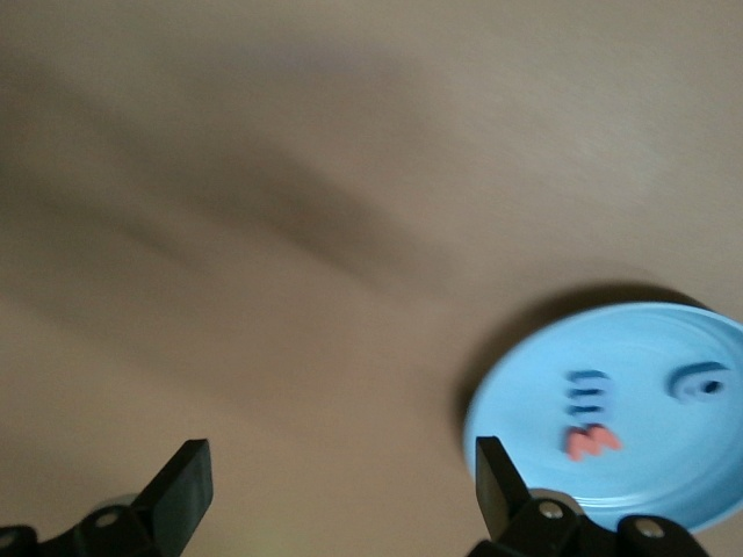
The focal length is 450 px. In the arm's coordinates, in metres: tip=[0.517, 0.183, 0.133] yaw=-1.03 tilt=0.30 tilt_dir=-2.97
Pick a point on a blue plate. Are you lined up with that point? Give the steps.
Blue plate: pixel (639, 376)
Going straight down, the gripper lands at: (378, 294)
Offset right in the picture ≈ 0.170 m
Offset up in the picture ≈ -0.052 m
Picture right, in the arm's axes = (cos(yaw), sin(yaw)) = (cos(-1.03), sin(-1.03)) = (0.515, -0.857)
Picture up, in the arm's axes = (-sin(yaw), cos(yaw)) = (0.857, 0.515)
Move = offset right × picture right + offset up × picture up = 0.170 × (0.515, -0.857) + (-0.052) × (0.857, 0.515) = (0.043, -0.172) m
Goal = tip + move = (0.517, 0.183) + (0.043, -0.172) = (0.560, 0.011) m
Length of the move = √(0.043² + (-0.172)²) = 0.177 m
Lined up (within 0.02 m)? 0.177 ≥ 0.02, so no
